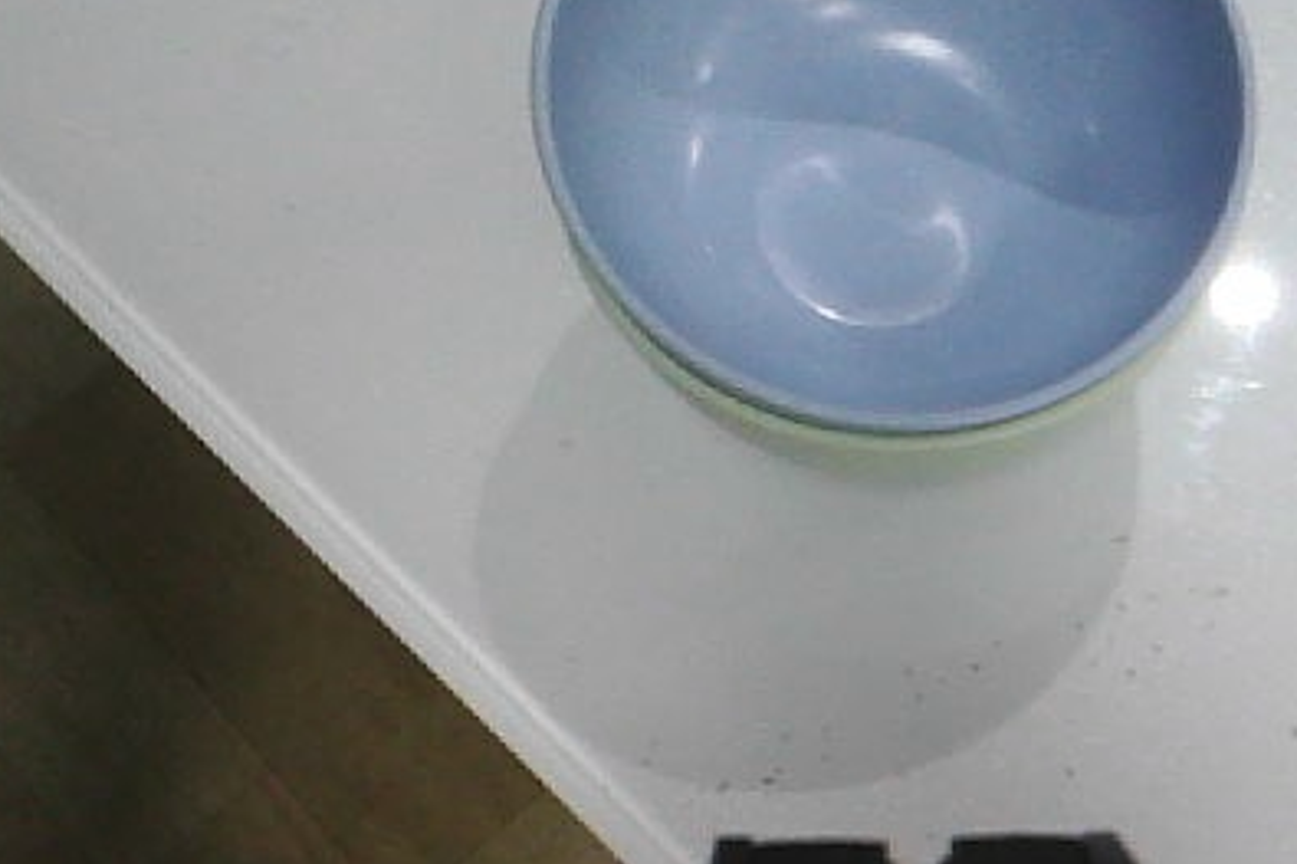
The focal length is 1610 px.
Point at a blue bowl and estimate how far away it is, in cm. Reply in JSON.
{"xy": [894, 83], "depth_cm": 36.7}
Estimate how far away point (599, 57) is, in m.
0.32
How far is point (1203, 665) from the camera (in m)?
0.34
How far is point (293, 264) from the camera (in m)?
0.38
